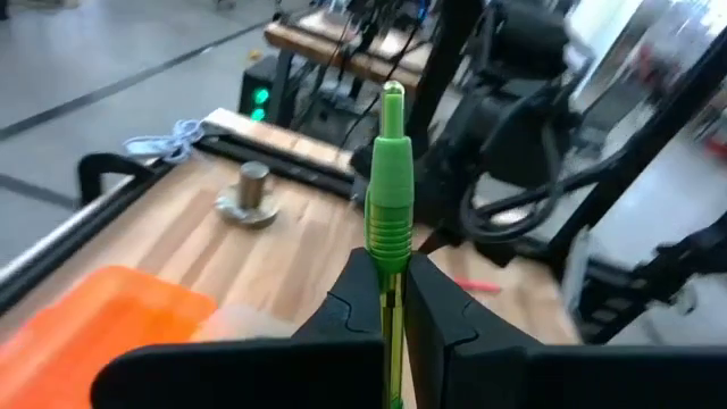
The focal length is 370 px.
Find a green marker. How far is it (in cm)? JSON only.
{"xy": [390, 193], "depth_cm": 9.2}
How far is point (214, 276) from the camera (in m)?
0.478
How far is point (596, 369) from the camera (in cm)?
3.5
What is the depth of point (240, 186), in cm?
55.9
